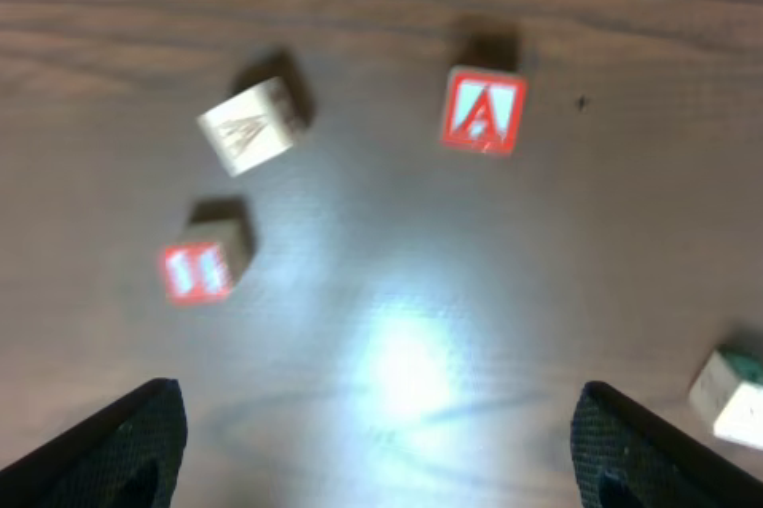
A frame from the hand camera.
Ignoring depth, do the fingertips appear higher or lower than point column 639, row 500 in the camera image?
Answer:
higher
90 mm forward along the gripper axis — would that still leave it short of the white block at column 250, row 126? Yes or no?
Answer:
yes
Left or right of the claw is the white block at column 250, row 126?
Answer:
left
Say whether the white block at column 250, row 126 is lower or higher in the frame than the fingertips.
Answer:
higher
